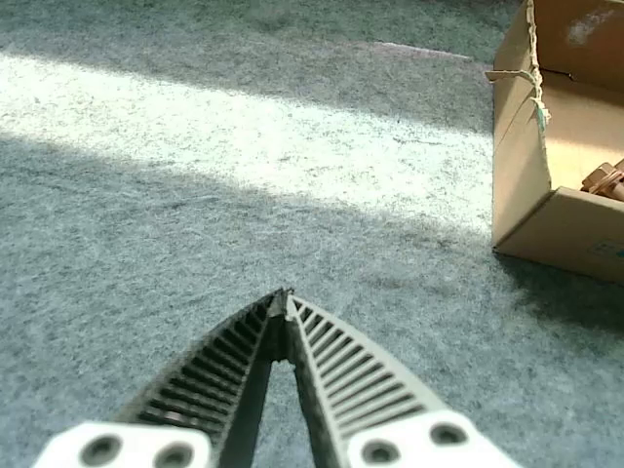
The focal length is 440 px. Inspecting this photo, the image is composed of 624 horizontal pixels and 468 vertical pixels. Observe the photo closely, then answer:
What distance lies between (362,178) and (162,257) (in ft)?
0.349

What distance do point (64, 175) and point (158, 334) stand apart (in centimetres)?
9.4

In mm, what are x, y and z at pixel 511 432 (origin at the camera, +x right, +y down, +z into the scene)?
(79, 78, 174)

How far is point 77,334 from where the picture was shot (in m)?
0.174

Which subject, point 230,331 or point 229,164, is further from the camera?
point 229,164

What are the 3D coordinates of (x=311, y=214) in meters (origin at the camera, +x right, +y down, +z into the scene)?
(0.000, -0.009, 0.215)

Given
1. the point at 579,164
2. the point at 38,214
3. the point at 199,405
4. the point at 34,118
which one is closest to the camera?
the point at 199,405

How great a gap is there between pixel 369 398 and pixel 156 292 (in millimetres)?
124

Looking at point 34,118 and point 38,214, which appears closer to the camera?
point 38,214

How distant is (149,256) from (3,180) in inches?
3.19

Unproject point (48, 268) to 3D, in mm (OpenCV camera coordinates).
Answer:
(-111, 15, 186)

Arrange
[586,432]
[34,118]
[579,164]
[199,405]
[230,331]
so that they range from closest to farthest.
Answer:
1. [199,405]
2. [230,331]
3. [586,432]
4. [34,118]
5. [579,164]

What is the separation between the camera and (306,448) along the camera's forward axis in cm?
16.2

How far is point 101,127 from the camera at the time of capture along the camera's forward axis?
22.8cm

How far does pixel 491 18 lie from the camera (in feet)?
1.043

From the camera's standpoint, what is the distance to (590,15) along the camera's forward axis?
25.2 centimetres

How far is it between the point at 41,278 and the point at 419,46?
0.843ft

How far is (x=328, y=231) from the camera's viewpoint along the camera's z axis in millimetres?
211

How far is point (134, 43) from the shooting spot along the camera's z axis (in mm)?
263

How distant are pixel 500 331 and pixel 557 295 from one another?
0.037 m

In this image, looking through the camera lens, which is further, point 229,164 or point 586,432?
point 229,164

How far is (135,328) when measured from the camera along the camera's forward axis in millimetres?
178

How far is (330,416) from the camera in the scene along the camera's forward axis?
8.5 centimetres
